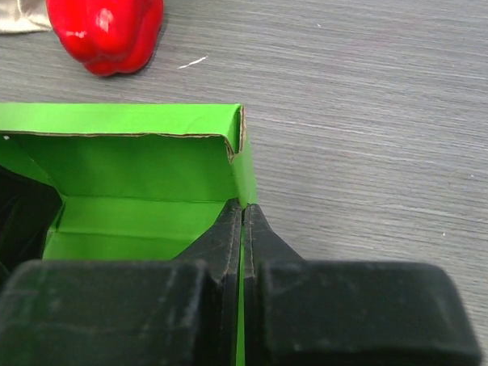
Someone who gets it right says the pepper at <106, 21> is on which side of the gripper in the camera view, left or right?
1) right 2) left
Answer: 2
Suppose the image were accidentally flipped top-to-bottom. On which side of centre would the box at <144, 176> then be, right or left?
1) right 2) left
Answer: 2
